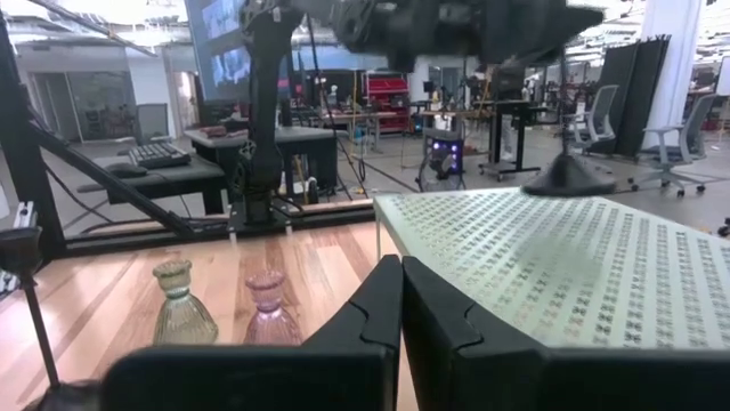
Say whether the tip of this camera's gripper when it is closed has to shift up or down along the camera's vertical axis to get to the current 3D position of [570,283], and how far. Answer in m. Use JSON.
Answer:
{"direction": "down", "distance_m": 0.026}

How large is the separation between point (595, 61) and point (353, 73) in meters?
3.07

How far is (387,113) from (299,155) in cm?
362.8

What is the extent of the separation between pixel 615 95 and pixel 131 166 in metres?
5.35

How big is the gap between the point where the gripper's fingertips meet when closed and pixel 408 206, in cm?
27.1

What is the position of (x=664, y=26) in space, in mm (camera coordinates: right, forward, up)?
(3358, 4146, 2033)

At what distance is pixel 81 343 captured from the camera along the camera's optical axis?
0.42 meters

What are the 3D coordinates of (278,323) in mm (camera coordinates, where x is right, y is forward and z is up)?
(-88, 375, -117)

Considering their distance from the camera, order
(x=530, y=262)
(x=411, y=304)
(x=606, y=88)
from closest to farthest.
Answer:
(x=411, y=304) < (x=530, y=262) < (x=606, y=88)

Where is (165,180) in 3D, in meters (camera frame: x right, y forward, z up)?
(-0.560, 1.035, 0.075)

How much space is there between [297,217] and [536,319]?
2.125 feet

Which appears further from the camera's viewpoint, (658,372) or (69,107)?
(69,107)

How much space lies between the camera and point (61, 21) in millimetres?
3893

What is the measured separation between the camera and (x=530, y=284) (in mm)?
214

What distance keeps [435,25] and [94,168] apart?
0.67 metres

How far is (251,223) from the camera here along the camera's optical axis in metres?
0.75

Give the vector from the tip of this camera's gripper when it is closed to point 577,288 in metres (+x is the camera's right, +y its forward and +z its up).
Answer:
(0.109, 0.100, -0.027)

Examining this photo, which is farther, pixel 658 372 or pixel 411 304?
pixel 411 304

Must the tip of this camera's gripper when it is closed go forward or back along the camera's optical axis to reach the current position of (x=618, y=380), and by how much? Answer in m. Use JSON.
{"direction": "back", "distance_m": 0.074}

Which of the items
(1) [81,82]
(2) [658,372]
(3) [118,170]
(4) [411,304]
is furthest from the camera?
(1) [81,82]

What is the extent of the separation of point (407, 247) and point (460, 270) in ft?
0.17

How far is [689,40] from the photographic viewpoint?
13.081 ft

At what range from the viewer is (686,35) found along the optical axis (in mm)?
4010

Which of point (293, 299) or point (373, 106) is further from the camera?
point (373, 106)

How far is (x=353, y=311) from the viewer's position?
7.0cm

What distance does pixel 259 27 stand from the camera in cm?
59.1

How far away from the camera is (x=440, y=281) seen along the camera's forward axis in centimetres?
8.5
